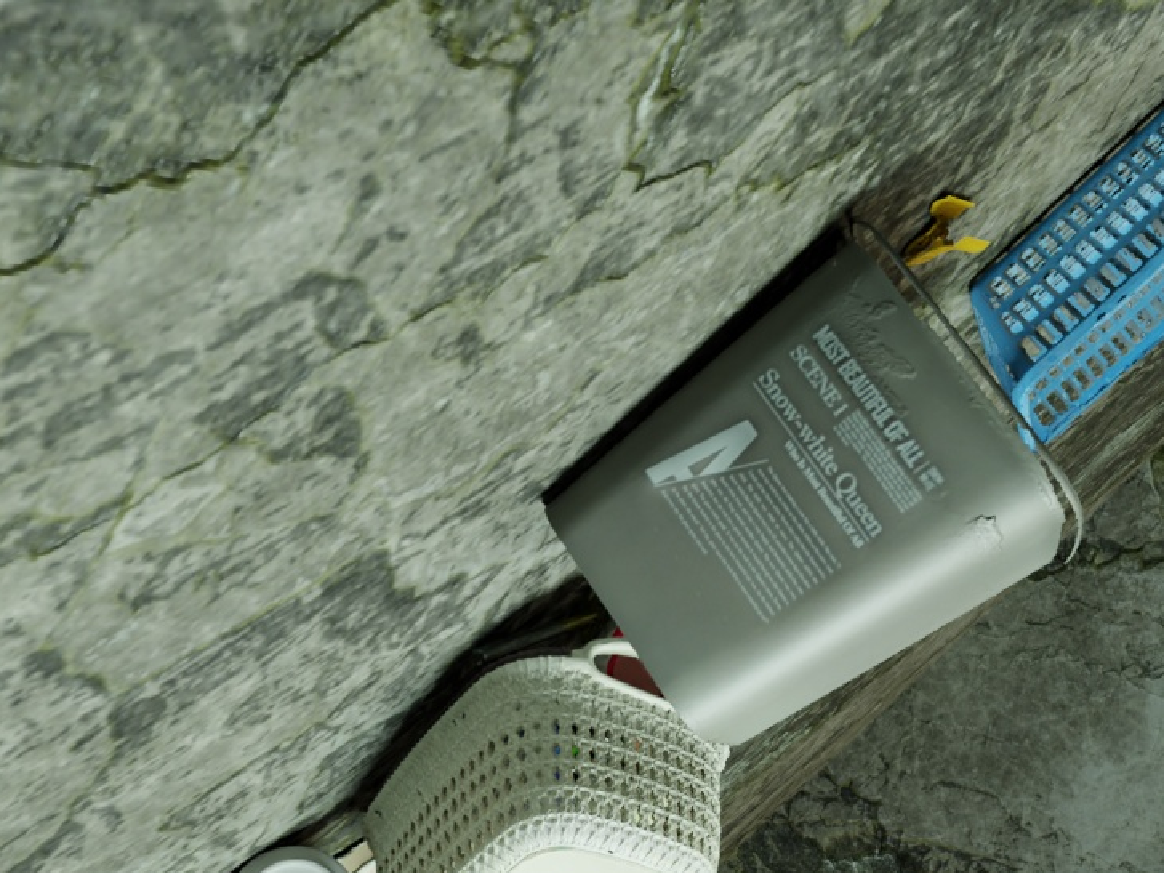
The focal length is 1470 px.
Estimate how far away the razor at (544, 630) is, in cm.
90.9
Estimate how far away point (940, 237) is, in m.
0.82
